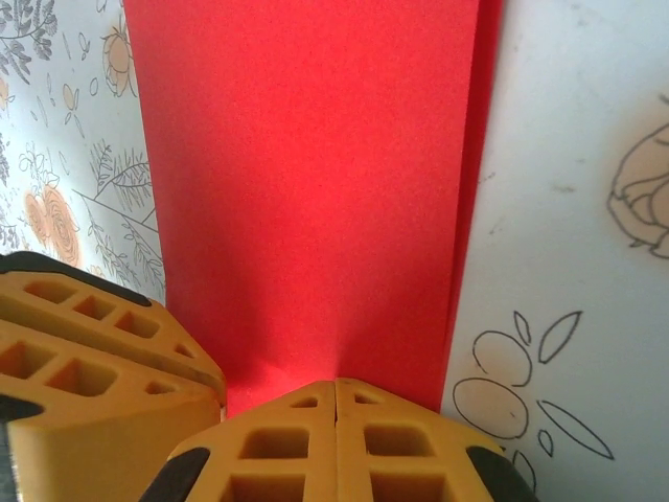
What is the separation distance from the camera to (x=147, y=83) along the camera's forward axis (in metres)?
0.112

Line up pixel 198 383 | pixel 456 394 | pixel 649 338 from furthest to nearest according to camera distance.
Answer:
1. pixel 198 383
2. pixel 456 394
3. pixel 649 338

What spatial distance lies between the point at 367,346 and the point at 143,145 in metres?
0.093

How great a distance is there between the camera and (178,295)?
13.4 centimetres

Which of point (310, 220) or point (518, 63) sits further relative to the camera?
point (310, 220)

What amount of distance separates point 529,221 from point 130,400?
3.12 inches

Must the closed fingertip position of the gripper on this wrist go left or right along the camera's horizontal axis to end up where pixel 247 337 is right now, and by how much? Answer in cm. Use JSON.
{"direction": "left", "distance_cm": 2.5}

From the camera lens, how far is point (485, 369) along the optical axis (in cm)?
6.8

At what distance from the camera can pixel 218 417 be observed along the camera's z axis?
96 millimetres

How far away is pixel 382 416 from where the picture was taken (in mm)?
73

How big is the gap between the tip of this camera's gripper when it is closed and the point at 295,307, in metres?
0.023

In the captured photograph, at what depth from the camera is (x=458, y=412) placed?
7.4cm

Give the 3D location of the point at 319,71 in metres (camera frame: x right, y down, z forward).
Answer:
(-0.003, -0.032, 0.074)

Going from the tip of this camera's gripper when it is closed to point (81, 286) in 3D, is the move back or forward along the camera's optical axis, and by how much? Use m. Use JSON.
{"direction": "forward", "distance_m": 0.019}

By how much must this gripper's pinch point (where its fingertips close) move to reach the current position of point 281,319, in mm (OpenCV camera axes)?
(-14, -17, 7)

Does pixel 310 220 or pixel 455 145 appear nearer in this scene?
pixel 455 145

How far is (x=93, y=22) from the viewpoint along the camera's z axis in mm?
125

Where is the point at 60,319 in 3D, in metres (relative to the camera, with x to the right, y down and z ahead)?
(-0.065, 0.016, 0.096)

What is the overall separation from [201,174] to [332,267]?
1.85 inches

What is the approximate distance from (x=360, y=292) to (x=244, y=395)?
6.3 cm

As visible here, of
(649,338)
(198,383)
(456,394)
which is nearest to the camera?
(649,338)

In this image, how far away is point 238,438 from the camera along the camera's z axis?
67 millimetres

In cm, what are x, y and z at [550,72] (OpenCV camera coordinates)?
(2.7, -2.2, 5.1)

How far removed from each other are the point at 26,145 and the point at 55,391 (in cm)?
18.4

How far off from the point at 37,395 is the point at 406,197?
74mm

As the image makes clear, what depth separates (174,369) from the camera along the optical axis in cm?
10.0

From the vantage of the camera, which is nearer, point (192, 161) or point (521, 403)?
point (521, 403)
